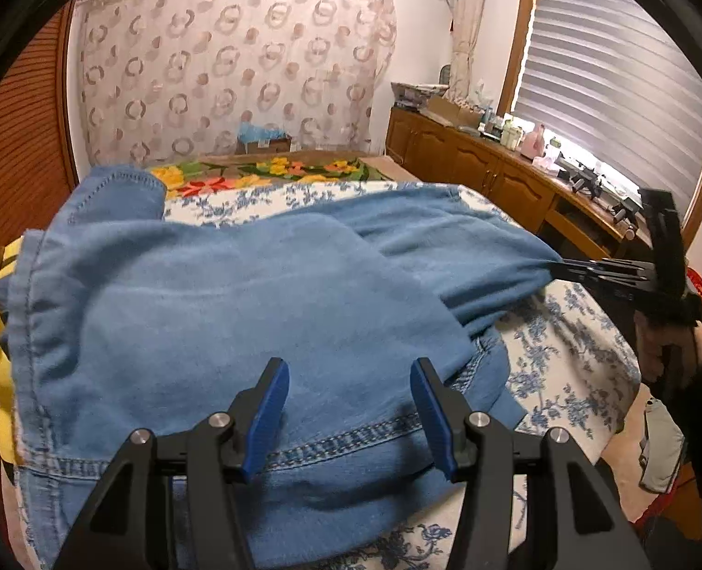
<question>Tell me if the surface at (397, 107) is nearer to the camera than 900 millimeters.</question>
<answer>no</answer>
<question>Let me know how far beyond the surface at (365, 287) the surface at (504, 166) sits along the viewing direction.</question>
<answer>1048 millimeters</answer>
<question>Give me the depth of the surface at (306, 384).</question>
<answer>151 millimeters</answer>
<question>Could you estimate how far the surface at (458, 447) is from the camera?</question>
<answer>66 millimeters</answer>
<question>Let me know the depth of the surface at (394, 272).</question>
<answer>230 millimeters</answer>
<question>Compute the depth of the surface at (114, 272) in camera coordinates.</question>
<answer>142 millimeters</answer>
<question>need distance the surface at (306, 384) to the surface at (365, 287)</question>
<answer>92 millimeters</answer>
